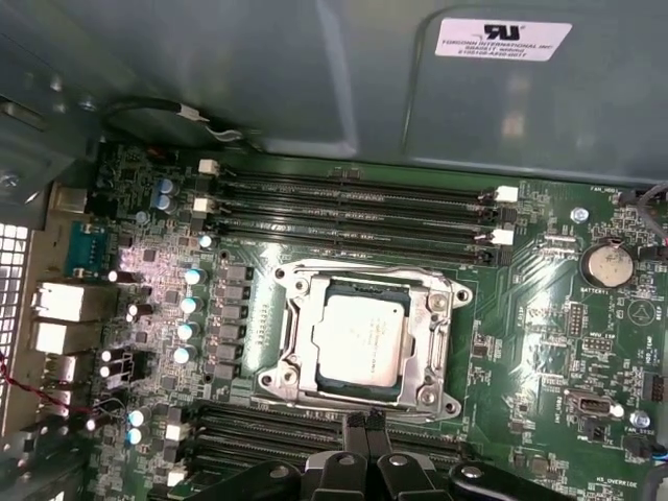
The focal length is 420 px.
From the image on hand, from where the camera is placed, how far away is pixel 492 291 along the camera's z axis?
20.6 cm

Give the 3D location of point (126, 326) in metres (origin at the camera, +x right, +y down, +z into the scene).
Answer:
(-0.113, 0.038, 0.227)

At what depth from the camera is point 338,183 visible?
0.217 meters

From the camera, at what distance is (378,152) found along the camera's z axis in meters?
0.204

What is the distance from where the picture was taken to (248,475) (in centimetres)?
10.1

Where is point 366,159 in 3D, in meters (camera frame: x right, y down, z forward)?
(0.018, -0.051, 0.215)

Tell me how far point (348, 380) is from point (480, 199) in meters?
0.111

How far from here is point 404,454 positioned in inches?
4.57

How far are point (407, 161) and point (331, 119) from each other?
0.176 feet

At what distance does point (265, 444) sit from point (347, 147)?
15.6cm

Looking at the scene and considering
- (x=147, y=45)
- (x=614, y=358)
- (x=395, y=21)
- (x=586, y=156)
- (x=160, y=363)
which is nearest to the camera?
(x=395, y=21)

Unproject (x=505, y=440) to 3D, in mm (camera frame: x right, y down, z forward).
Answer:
(85, 90, 200)

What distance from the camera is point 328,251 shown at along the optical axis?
0.216 m

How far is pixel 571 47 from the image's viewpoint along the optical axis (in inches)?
4.09

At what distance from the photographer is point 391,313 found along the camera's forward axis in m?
0.203

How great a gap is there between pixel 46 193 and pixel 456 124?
7.73 inches

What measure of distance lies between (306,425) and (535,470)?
4.46 inches

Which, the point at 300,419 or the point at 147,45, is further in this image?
the point at 300,419

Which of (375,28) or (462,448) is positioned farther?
(462,448)

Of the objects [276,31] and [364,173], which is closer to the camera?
[276,31]

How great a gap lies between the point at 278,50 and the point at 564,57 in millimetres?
81

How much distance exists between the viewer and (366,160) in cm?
21.6

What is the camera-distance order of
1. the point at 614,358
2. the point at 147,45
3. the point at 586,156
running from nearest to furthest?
the point at 147,45
the point at 586,156
the point at 614,358
